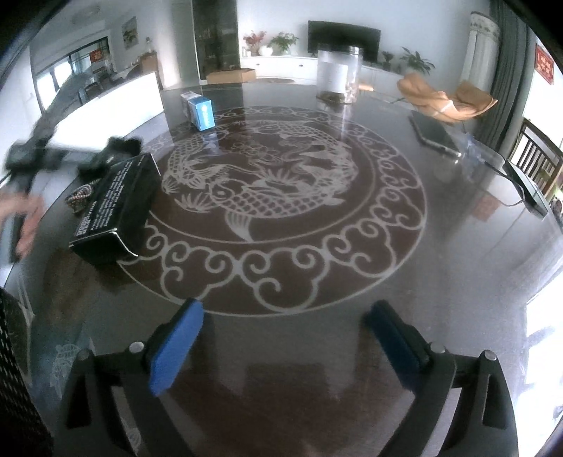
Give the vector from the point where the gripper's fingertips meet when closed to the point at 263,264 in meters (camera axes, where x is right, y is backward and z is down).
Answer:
(-0.015, -0.005, -0.021)

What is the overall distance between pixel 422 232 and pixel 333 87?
321 millimetres

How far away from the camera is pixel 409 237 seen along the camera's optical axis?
5.77 inches

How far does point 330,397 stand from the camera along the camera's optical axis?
86 mm

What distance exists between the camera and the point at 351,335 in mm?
106

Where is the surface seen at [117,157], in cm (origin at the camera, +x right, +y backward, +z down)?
(-18.8, -17.5, -9.3)

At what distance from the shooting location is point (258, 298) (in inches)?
4.74

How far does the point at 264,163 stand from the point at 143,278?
14.9 centimetres

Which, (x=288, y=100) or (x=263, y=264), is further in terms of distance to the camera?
(x=288, y=100)

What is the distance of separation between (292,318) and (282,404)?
49 mm

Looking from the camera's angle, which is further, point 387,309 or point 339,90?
point 339,90

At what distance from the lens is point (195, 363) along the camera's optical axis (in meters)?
0.096

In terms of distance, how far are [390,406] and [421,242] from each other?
12.0 cm

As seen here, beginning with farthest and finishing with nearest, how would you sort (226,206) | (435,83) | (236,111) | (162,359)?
1. (435,83)
2. (236,111)
3. (226,206)
4. (162,359)

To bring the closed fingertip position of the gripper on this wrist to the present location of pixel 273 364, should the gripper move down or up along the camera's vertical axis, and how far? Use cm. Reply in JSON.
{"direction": "down", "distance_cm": 2.8}

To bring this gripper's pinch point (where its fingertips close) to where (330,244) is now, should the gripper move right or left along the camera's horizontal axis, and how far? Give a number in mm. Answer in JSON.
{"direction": "right", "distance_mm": 30}

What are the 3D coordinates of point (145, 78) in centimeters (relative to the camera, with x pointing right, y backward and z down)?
(-27.4, -26.7, -31.7)

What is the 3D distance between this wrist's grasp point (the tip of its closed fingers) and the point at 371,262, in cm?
6.0

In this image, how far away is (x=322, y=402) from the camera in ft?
0.277

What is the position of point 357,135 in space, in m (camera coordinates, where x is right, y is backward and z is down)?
(0.095, -0.247, -0.136)

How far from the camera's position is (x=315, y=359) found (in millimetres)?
99

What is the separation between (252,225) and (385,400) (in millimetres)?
141

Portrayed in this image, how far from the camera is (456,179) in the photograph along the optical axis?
0.202 metres

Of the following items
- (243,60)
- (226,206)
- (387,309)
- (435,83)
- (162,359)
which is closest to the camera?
(162,359)

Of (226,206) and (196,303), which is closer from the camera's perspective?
(196,303)

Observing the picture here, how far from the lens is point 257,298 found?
121 mm

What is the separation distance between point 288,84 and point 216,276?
0.499 m
